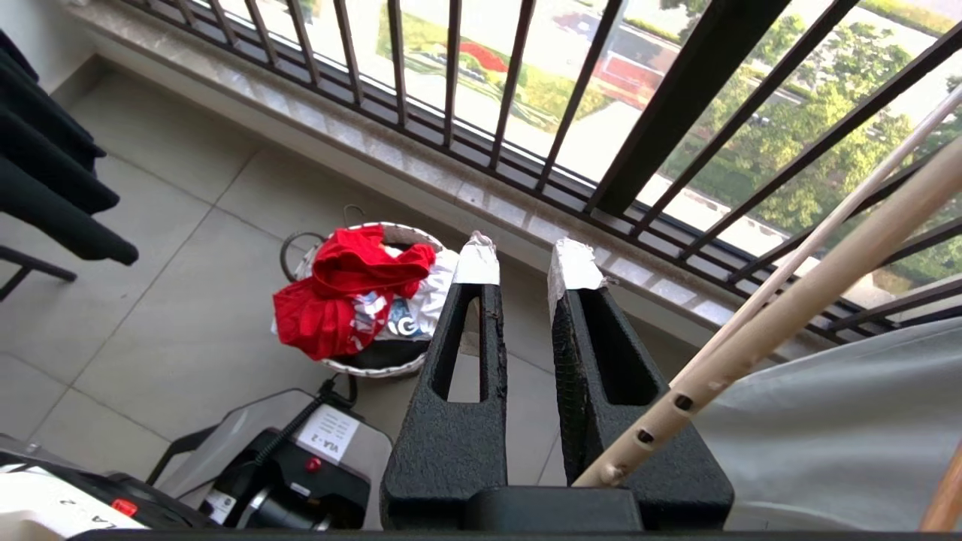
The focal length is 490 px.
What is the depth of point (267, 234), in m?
1.48
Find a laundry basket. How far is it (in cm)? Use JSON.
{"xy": [402, 235], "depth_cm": 117.2}
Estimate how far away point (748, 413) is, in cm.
71.7
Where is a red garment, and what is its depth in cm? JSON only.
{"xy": [355, 269], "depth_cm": 104.9}
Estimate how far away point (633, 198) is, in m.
1.13
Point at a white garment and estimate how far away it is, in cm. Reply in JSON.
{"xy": [833, 430], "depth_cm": 58.4}
